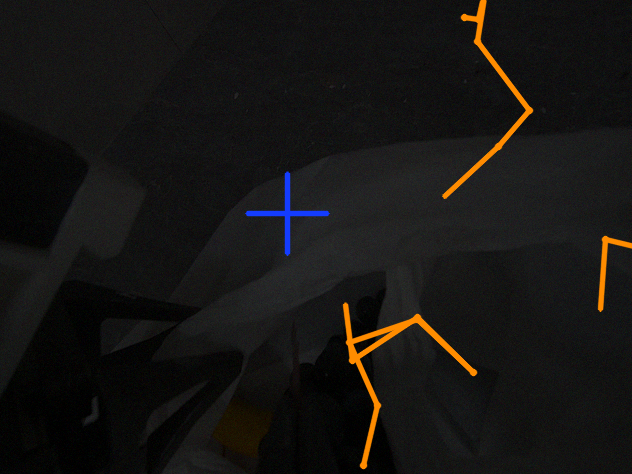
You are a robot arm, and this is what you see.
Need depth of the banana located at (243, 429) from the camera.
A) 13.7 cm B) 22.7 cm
B
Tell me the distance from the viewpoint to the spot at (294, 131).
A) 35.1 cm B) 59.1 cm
A
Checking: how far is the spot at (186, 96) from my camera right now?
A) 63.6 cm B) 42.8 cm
B
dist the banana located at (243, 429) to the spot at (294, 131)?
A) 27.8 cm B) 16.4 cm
A
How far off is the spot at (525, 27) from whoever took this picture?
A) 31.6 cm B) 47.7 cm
A
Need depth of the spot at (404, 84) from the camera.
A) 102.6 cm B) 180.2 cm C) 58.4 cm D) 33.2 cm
D
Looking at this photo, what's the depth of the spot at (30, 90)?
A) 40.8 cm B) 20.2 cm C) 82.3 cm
A
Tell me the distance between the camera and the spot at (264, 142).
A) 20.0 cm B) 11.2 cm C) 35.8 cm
C
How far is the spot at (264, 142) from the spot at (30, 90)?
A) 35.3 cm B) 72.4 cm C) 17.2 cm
A
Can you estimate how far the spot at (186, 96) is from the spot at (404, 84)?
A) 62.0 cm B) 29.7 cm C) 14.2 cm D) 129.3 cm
B
